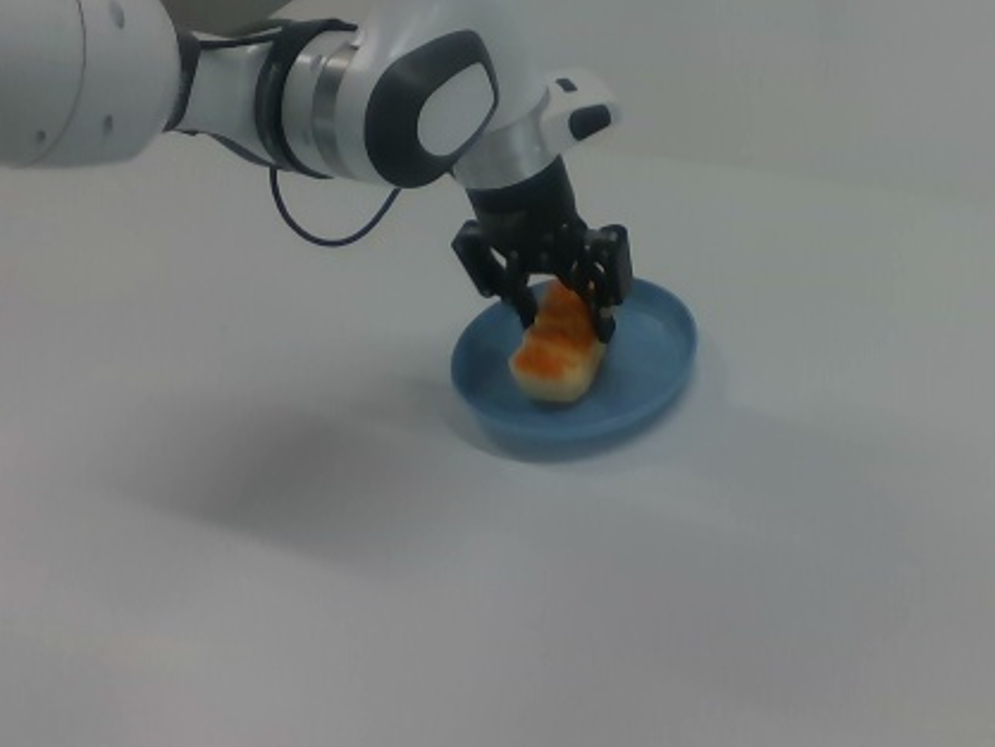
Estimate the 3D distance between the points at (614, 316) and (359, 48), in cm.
32.5
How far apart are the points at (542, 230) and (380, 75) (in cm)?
20.9
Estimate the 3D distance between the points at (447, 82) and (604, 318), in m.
0.286
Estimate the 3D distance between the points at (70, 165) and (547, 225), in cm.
39.2
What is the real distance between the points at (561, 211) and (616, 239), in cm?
4.7
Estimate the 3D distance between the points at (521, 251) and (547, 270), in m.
0.026
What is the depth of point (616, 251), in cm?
106.2
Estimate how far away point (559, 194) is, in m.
1.045
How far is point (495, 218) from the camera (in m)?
1.039
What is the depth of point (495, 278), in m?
1.140
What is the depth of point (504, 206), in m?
1.029
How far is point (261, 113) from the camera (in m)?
0.930
